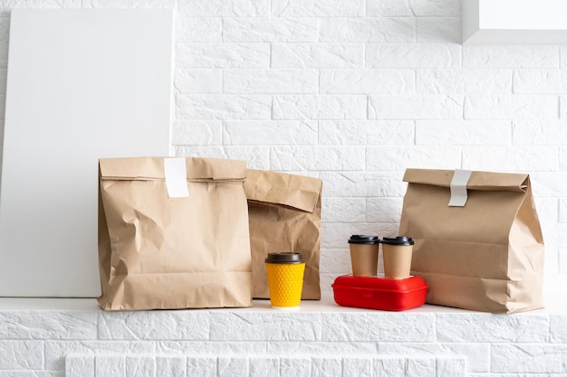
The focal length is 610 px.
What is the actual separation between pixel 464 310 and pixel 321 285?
0.48m

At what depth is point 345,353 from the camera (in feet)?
4.71

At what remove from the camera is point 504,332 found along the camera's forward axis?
1.43 metres

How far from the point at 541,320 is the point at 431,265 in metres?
0.28

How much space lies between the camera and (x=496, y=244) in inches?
56.5

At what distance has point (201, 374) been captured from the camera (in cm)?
142

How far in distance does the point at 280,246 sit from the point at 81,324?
531mm

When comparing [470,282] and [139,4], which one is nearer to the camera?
[470,282]

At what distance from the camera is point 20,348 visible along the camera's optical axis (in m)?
1.44

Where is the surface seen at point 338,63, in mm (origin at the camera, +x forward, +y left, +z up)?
(1842, -166, 378)

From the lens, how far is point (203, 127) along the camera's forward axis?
183 centimetres

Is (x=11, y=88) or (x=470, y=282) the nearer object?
(x=470, y=282)

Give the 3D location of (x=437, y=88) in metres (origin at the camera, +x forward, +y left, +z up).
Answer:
(1.84, -0.47, 0.30)

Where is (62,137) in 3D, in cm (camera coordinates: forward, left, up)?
(177, 64, 15)

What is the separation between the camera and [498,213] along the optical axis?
4.81 ft

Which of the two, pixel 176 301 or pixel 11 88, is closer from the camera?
pixel 176 301

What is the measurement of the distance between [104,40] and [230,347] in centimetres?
97

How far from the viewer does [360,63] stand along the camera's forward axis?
1.84m

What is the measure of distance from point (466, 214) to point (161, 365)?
825mm

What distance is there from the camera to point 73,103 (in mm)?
1775

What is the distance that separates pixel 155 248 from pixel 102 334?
9.5 inches
